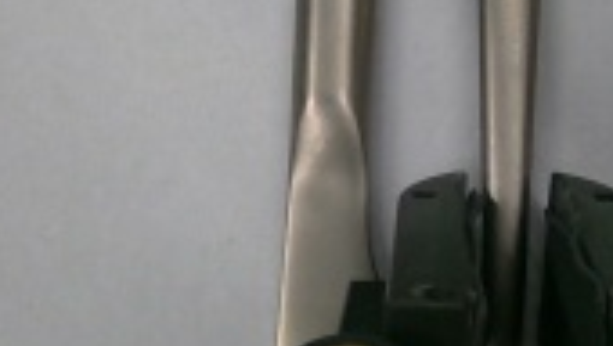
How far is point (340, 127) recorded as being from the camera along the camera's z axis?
0.10 m

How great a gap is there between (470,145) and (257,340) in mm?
40

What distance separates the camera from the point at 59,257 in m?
0.12

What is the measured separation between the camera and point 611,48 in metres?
0.11

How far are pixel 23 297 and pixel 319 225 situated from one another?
4.7 cm

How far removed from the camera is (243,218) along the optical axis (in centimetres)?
11.2

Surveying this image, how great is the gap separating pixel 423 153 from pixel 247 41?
1.37 inches

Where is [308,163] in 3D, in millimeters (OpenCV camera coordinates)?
(1, -1, 97)

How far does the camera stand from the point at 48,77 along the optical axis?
0.388 feet

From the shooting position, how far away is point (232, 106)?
114 mm

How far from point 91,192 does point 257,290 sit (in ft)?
0.09

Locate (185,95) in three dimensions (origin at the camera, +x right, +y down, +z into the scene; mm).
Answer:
(-16, -11, 115)

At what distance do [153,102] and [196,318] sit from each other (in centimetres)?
3.1

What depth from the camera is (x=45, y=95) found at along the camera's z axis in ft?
0.39

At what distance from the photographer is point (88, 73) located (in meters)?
0.12

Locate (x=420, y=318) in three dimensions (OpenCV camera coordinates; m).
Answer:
(0.011, 0.013, 0.071)

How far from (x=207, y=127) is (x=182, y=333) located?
0.094 feet

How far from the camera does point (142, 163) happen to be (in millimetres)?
115
